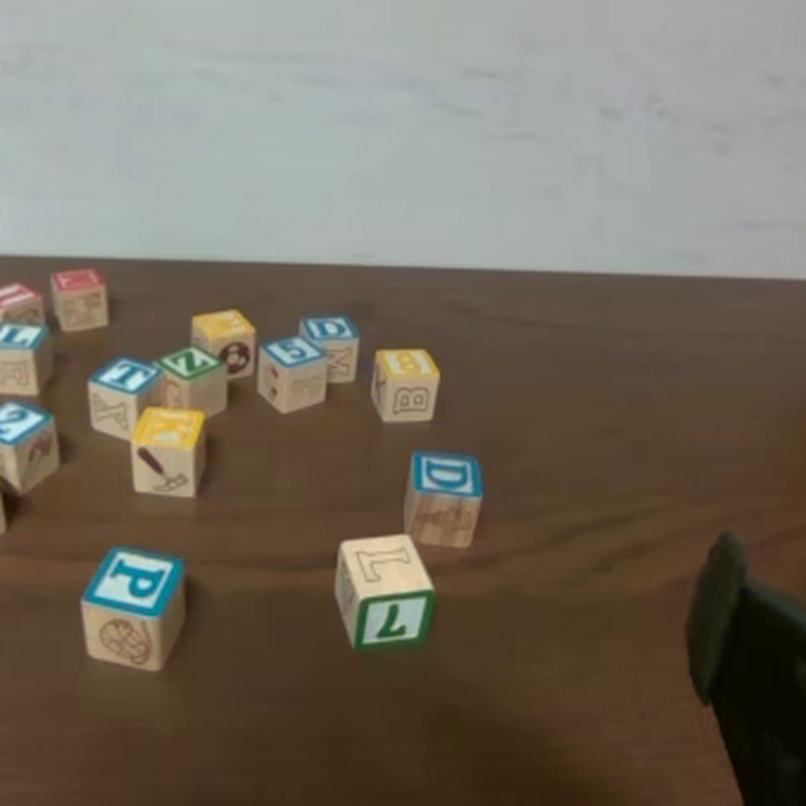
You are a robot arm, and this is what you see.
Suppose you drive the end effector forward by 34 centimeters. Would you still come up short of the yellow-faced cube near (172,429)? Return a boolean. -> false
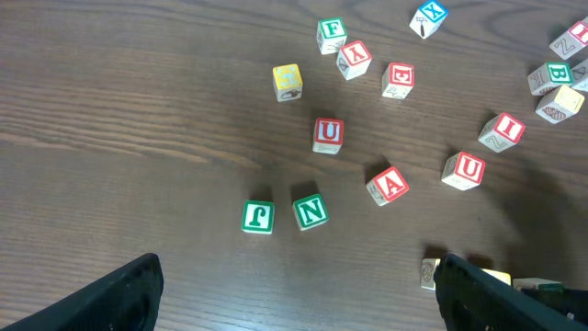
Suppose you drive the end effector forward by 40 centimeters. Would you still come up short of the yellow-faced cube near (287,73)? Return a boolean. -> false
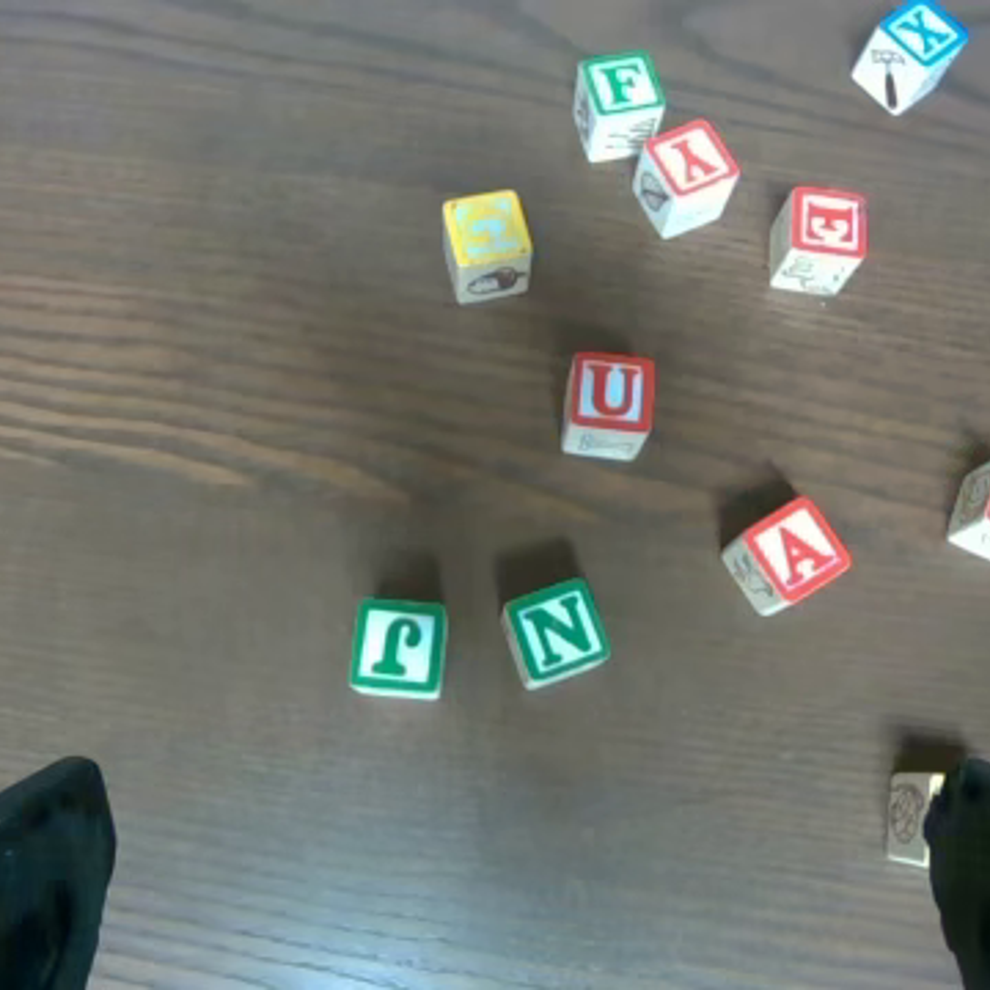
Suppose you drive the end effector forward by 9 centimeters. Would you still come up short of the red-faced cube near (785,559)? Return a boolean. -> true
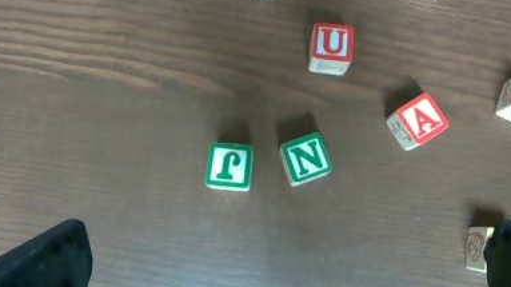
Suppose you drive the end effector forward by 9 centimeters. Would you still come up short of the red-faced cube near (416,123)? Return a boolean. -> true
